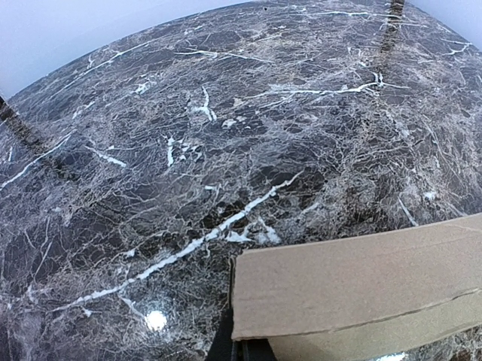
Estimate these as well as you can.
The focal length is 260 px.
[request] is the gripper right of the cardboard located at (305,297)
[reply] No.
